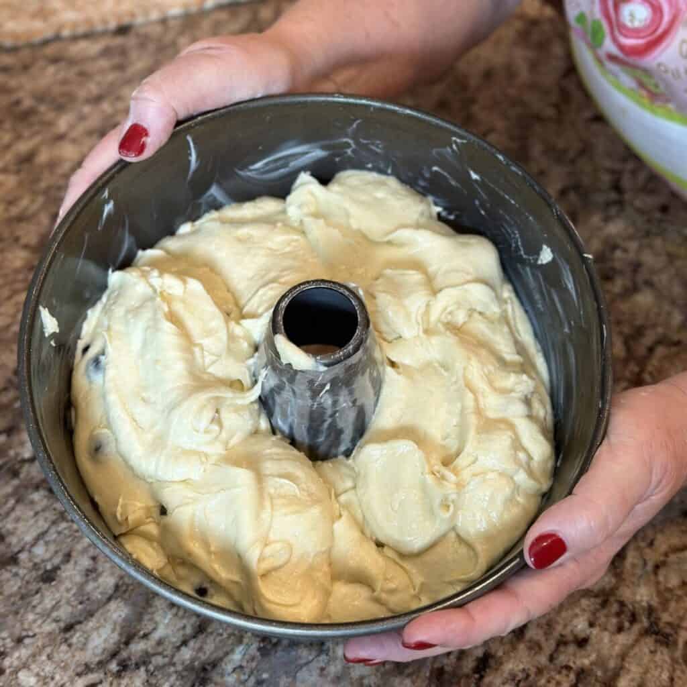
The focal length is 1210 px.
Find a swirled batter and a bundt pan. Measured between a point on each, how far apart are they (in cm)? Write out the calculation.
Swirled batter: pixel (251, 477), depth: about 49.9 cm
Bundt pan: pixel (270, 169), depth: about 59.8 cm
Offset across the image: about 14.2 cm
Depth offset = 59.8 - 49.9 = 9.9 cm
Total distance = sqrt(offset across the image^2 + depth offset^2) = sqrt(14.2^2 + 9.9^2) = 17.3 cm
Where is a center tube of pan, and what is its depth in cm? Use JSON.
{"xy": [333, 372], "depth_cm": 49.6}
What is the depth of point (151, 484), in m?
0.513
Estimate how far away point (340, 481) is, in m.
0.525
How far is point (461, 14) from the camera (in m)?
0.651
